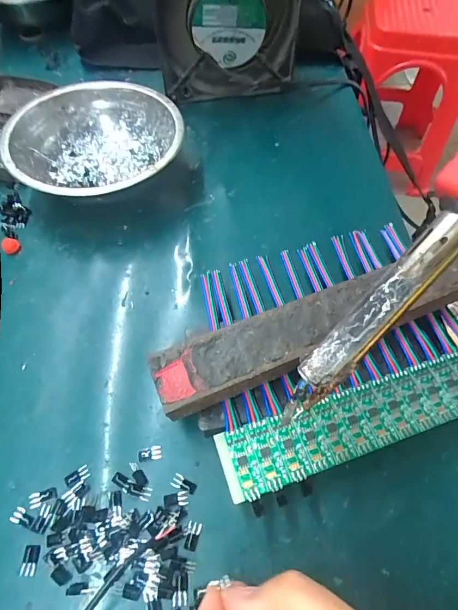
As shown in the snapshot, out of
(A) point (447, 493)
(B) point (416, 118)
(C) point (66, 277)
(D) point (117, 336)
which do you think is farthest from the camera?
(B) point (416, 118)

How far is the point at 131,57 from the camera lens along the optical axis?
1.262ft

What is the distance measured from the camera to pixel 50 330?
24.1 centimetres

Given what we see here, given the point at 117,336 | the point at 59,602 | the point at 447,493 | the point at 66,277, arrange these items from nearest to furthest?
the point at 59,602, the point at 447,493, the point at 117,336, the point at 66,277

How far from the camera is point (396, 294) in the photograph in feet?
0.469

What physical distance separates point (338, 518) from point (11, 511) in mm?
161

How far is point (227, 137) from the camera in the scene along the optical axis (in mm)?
332

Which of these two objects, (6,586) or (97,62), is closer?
(6,586)

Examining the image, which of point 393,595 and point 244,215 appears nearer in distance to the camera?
point 393,595

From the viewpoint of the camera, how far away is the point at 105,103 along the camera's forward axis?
31.4 centimetres

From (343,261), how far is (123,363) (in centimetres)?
15.7

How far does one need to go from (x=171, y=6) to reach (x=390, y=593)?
409mm

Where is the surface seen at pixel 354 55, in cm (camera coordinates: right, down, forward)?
(13.3, -26.6, 40.0)

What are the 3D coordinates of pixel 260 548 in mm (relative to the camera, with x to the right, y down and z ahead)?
(15, 116, 183)

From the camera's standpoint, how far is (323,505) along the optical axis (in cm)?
19.2

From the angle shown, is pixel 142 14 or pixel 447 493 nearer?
pixel 447 493

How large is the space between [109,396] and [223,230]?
5.48 inches

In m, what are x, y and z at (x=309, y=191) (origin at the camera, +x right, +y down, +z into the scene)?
(0.063, -0.089, 0.297)

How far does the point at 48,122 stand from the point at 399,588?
1.229ft

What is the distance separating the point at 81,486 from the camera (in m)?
0.194

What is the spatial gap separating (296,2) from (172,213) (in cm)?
19.5

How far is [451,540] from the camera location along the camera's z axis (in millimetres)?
187

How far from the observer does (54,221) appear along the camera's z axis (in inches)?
11.24
